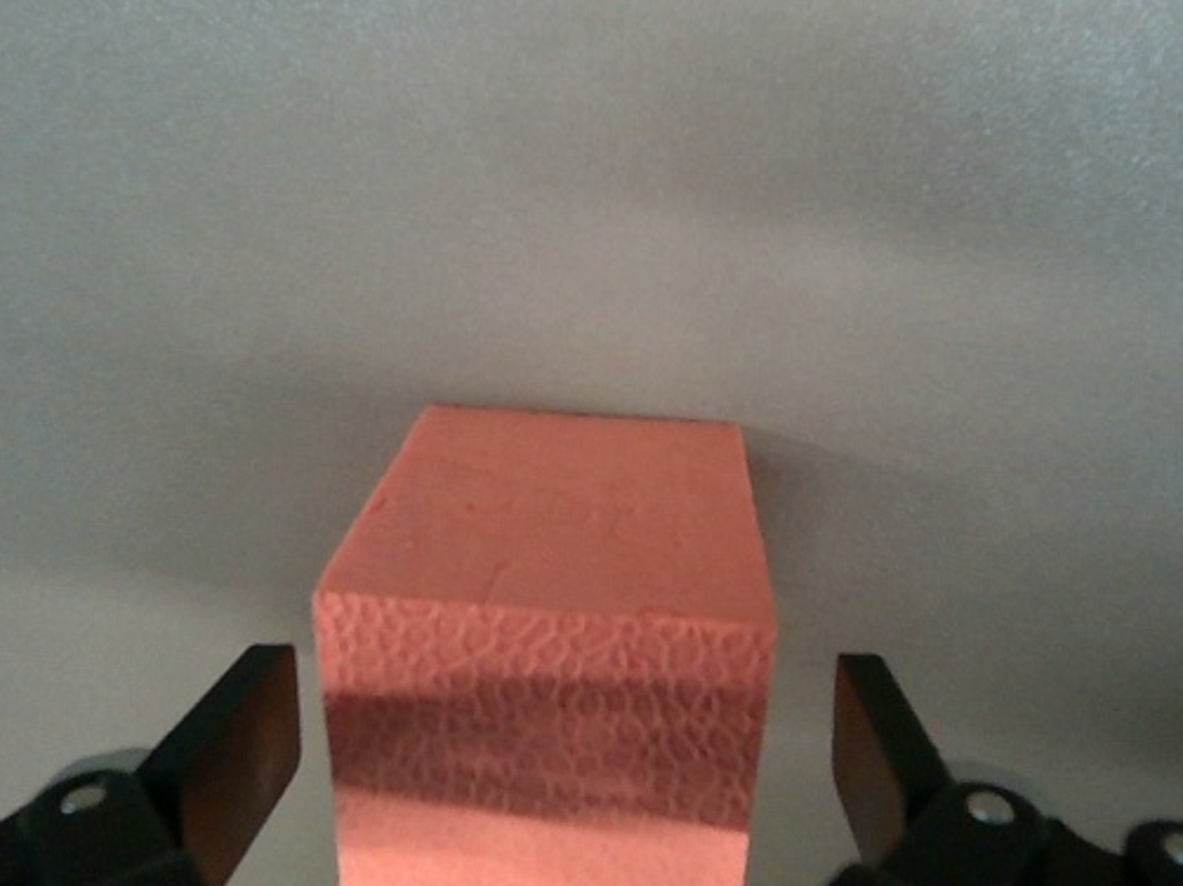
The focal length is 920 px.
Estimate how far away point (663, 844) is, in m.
0.13
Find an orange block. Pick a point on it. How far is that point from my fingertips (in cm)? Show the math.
Where the fingertips would meet: at (567, 699), depth ≈ 16.4 cm
Orange block: at (547, 609), depth ≈ 11.6 cm
Ahead = object depth - fingertip depth = 11.6 - 16.4 = -4.8 cm
Right of the fingertips ≈ 0.1 cm
Down from the fingertips ≈ -3.0 cm
Distance = √(ahead² + right² + down²) = √((-4.8)² + 0.1² + (-3.0)²) = 5.7 cm
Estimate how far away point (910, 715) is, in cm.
12.9
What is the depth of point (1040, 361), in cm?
16.4
